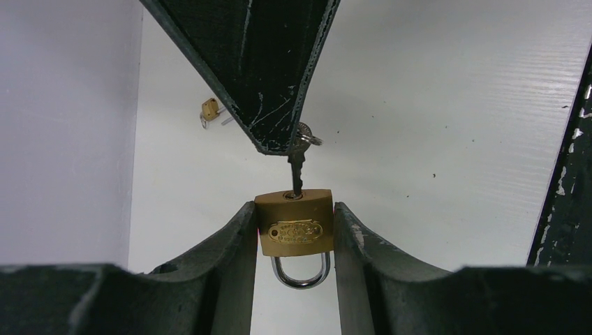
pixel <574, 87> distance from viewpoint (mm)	249
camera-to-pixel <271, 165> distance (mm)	439
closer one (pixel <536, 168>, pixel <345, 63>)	pixel <536, 168>
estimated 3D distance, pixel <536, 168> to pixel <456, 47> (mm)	135
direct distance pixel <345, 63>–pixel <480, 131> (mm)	167
